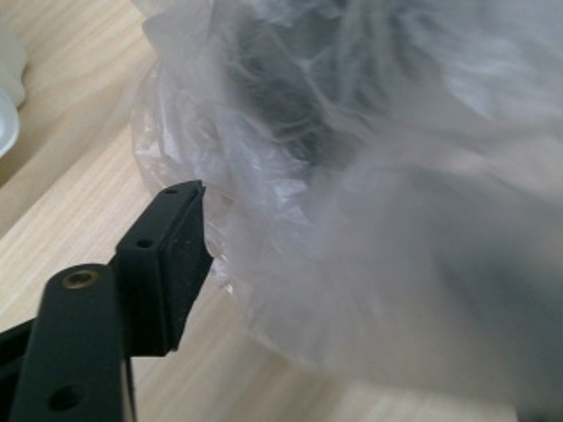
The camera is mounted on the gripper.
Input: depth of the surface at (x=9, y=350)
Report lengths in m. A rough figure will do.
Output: 0.06 meters
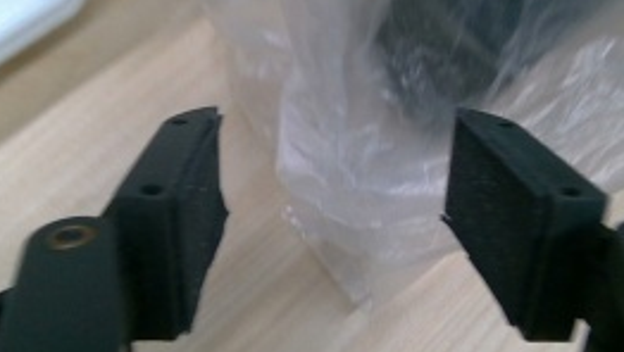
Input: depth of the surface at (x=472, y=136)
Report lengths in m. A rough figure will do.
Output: 0.09 meters
